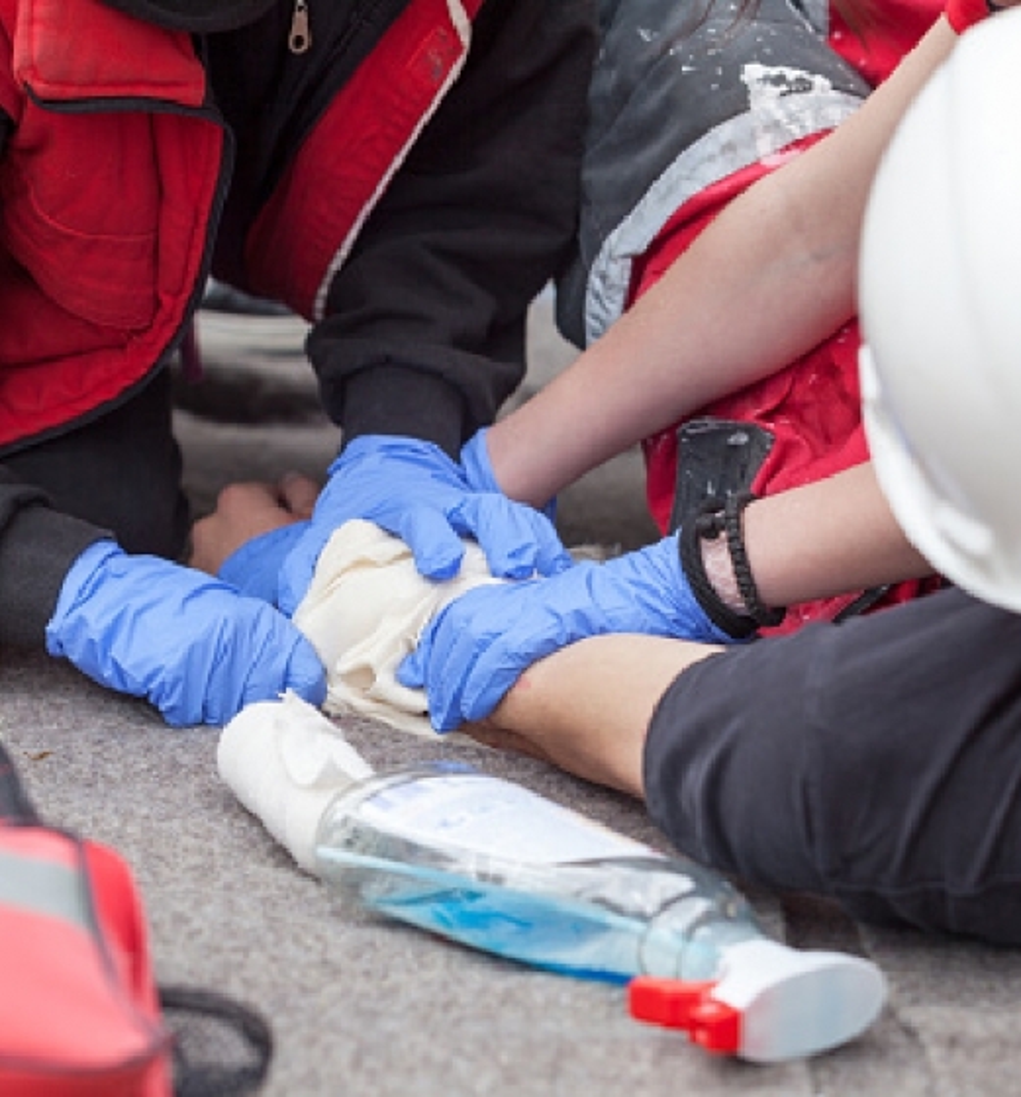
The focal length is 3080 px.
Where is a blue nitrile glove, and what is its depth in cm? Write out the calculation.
Location: (547, 625)
Opposite edges: (398, 680), (684, 578)
Span in the image = √((684 - 398)² + (680 - 578)²) = 304 px
Physical span ≈ 15.9 cm
Depth = focal length · physical span / span in the image = 3080 · 15.9 / 304 = 161.1 cm
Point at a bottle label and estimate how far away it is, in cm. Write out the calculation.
Location: (492, 821)
Opposite edges: (367, 802), (657, 853)
Span in the image = √((657 - 367)² + (853 - 802)²) = 294 px
Physical span ≈ 13.4 cm
Depth = focal length · physical span / span in the image = 3080 · 13.4 / 294 = 140.4 cm
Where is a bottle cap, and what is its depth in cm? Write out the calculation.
Location: (767, 1001)
Opposite edges: (630, 1007), (884, 996)
Span in the image = √((884 - 630)² + (1007 - 996)²) = 254 px
Physical span ≈ 10.4 cm
Depth = focal length · physical span / span in the image = 3080 · 10.4 / 254 = 126.1 cm
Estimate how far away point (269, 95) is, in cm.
186.6
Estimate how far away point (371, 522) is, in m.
1.737
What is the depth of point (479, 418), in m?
1.920
